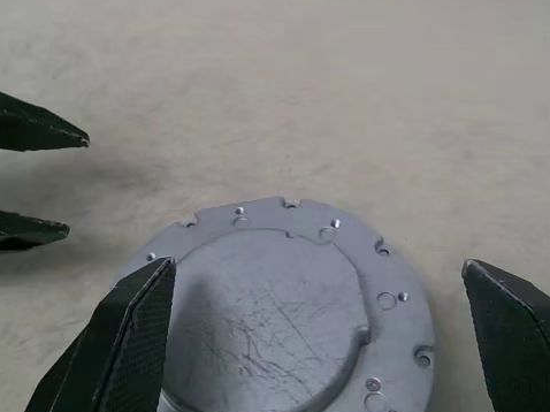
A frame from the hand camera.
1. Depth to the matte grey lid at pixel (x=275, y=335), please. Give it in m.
0.09 metres
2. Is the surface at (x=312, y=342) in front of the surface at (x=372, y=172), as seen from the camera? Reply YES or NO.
YES
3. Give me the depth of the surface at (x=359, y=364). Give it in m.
0.08 metres
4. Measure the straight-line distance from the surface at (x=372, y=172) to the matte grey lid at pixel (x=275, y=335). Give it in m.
0.07 metres
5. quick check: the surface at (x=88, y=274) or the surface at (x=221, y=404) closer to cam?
the surface at (x=221, y=404)
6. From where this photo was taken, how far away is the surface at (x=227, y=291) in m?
0.10 metres
